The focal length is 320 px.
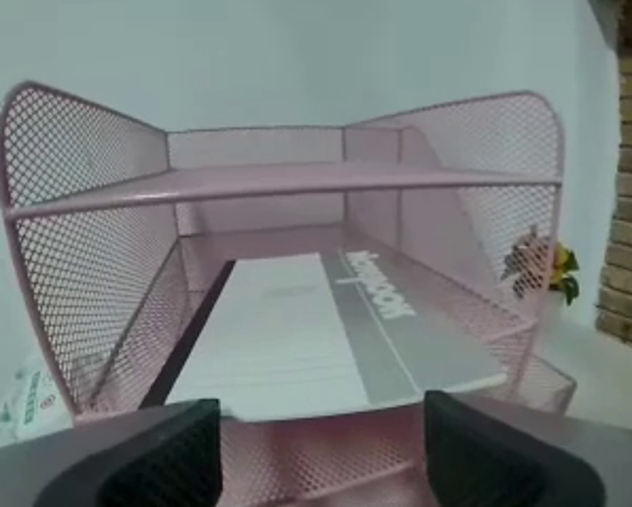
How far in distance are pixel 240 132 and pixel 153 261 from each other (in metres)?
0.204

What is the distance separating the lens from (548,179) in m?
0.127

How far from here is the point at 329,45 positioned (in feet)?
1.412

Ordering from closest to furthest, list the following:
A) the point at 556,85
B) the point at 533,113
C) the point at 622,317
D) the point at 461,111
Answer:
the point at 533,113 < the point at 461,111 < the point at 556,85 < the point at 622,317

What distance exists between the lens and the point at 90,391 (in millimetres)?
109

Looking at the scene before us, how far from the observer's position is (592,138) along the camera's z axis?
52.4cm

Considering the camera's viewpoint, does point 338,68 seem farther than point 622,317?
No

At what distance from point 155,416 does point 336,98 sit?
0.479m

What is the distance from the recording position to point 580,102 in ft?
1.592

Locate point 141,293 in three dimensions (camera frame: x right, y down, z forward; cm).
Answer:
(-11.9, 2.7, 20.3)

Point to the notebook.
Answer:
(285, 334)

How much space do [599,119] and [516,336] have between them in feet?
2.330

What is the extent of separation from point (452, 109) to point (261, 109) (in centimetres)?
30.1

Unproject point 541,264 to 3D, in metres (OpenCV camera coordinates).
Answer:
(0.116, 0.006, 0.144)

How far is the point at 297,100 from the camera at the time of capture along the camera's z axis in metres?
0.435

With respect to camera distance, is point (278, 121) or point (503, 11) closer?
point (278, 121)

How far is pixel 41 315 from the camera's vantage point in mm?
87

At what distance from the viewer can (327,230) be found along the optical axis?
0.415 meters
